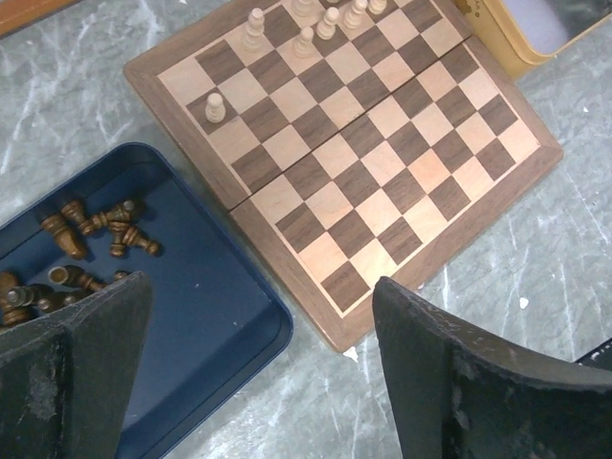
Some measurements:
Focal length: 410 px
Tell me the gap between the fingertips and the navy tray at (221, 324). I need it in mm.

199 millimeters in a straight line.

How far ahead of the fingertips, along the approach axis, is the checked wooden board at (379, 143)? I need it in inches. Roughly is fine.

About 8 inches along the axis.

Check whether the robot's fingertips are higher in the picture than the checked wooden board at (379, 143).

No.

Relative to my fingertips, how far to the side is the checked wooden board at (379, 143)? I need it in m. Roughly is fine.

Estimate: 0.09 meters right.

